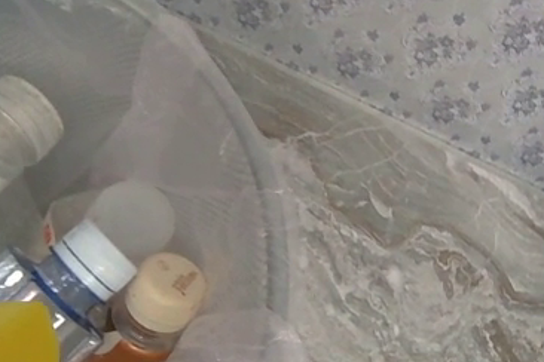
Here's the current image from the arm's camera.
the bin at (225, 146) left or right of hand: left
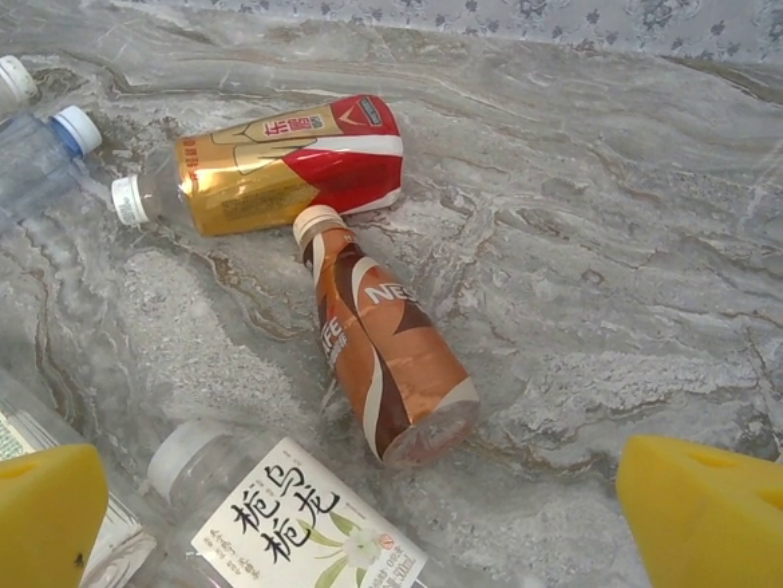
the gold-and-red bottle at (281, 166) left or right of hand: left
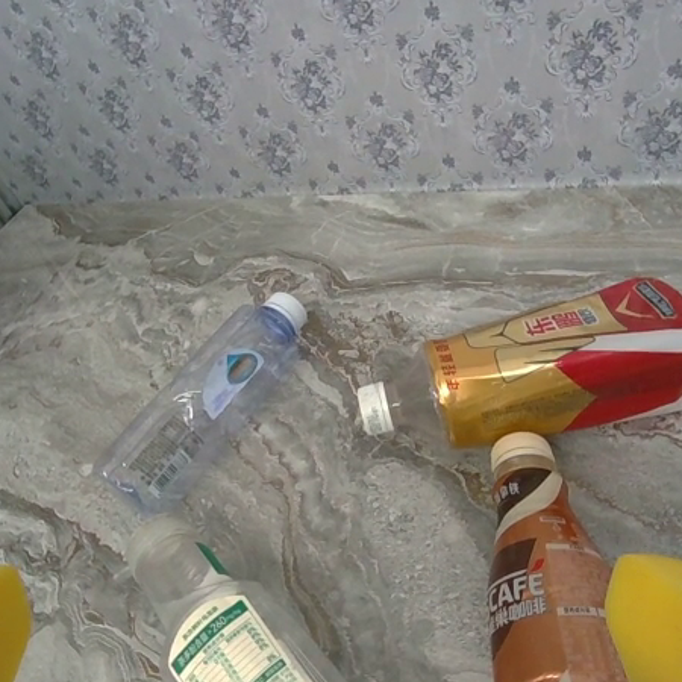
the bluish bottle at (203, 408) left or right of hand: left
